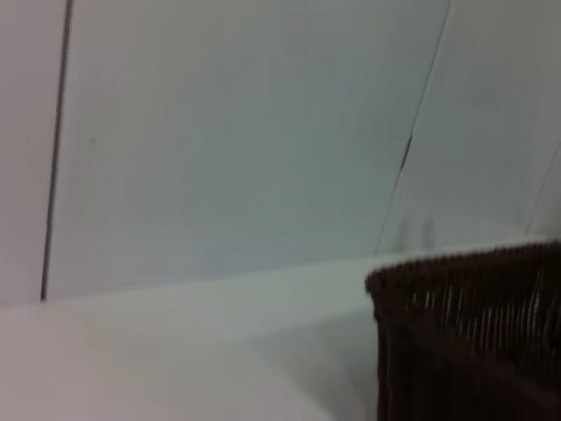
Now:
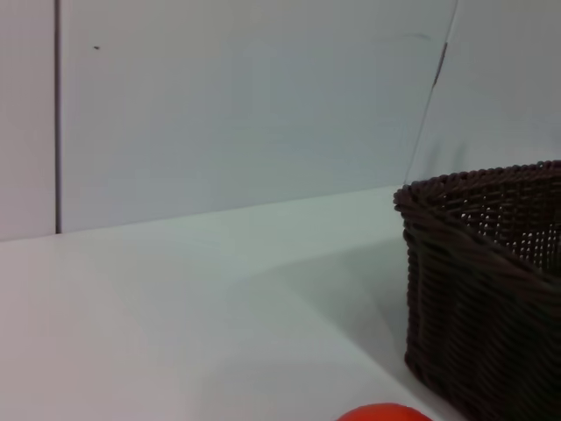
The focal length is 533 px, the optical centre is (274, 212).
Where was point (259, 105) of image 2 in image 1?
[240, 181]
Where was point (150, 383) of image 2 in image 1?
out of view
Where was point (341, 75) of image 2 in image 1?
[317, 156]
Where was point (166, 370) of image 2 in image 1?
out of view
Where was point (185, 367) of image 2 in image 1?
out of view
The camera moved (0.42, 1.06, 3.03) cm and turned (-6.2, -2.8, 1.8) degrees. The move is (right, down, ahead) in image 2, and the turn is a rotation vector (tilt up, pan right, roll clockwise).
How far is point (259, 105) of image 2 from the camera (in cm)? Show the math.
In image 1: (240, 181)
Lens distortion: small
With the camera's turn undone = (240, 181) rotated by (6.2, 2.8, -1.8) degrees = (264, 123)
Disparity in y = 123 - 105 = 18 px
Pixels from centre = 123 - 212 = -89 px
Depth = (focal length * move down - pixels from centre * move ahead) / disparity = (533 * 1.06 - (-89) * 3.03) / 18 = (564.98 - (-269.67)) / 18 = 834.65 / 18 = 46.4 cm
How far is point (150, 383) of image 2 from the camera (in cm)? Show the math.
In image 1: out of view, so can't triangulate
Depth ~ 31.5 cm
